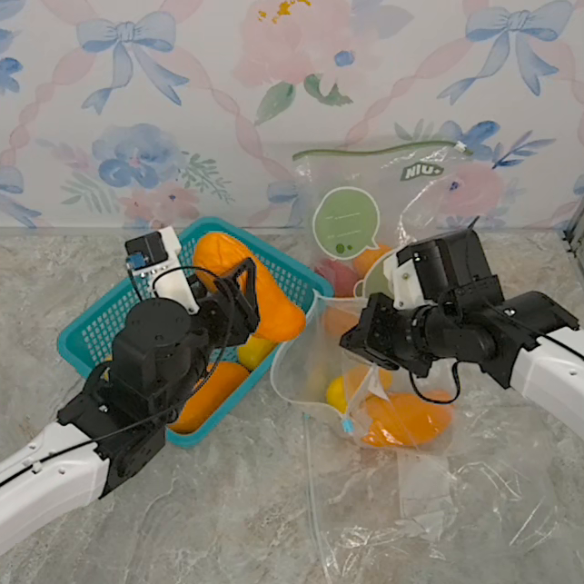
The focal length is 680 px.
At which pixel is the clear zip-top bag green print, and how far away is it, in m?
(357, 201), 0.975 m
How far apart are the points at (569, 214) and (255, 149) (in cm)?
60.3
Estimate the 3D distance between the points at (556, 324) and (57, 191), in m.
0.866
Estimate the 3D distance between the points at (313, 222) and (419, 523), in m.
0.431
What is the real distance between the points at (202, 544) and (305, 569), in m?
0.135
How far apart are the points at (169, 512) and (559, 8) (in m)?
0.880
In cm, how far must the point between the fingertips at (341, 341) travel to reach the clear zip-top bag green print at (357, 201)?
24.2
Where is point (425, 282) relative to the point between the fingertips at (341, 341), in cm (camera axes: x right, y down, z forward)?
5.4, -6.9, -16.3
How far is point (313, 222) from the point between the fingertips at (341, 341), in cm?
20.9
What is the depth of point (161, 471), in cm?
94.6
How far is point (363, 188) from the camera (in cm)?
97.8
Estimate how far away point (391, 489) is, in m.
0.931
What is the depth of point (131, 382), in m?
0.592
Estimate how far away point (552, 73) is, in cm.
102.3
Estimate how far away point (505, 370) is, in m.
0.585
